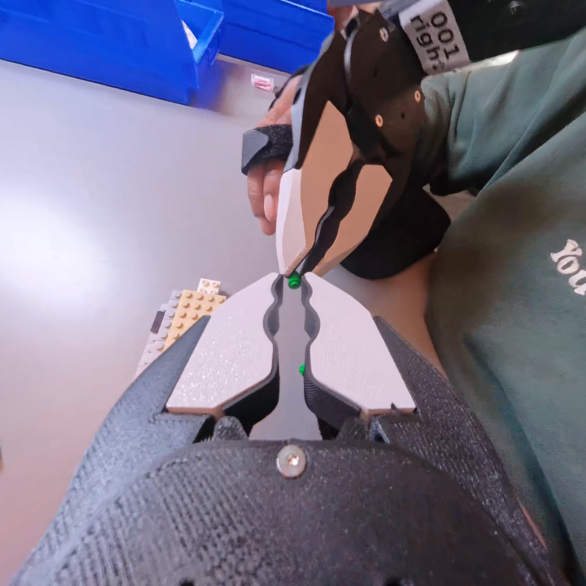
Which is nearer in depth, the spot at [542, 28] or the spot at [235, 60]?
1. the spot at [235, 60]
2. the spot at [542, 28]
2. the spot at [542, 28]
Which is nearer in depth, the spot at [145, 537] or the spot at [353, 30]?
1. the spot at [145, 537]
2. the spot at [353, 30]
1. the spot at [145, 537]
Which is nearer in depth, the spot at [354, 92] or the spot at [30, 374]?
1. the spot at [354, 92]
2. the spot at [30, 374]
1. the spot at [354, 92]
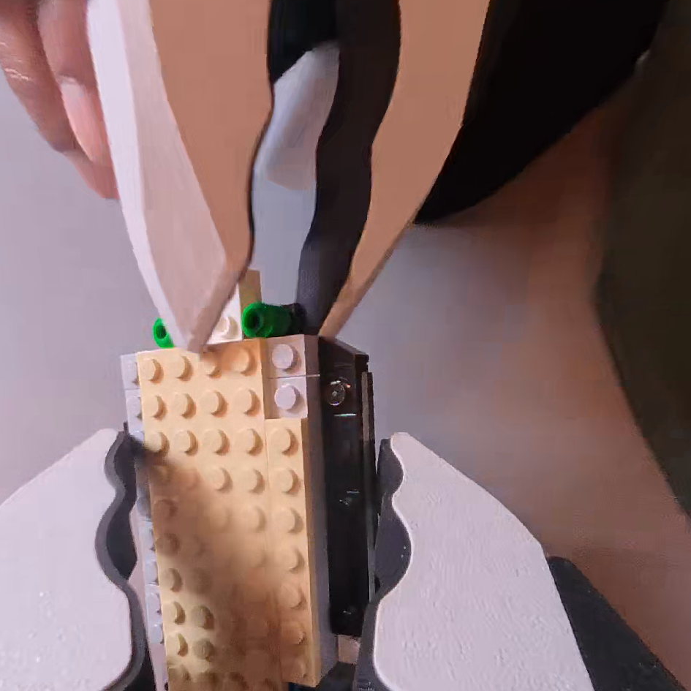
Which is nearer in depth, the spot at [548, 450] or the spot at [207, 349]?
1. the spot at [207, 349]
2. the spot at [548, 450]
1. the spot at [207, 349]
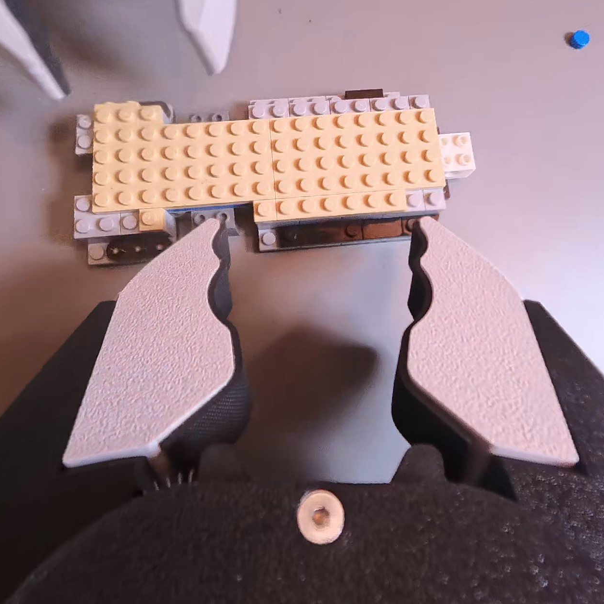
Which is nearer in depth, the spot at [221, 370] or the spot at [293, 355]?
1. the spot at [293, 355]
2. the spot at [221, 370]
2. the spot at [221, 370]
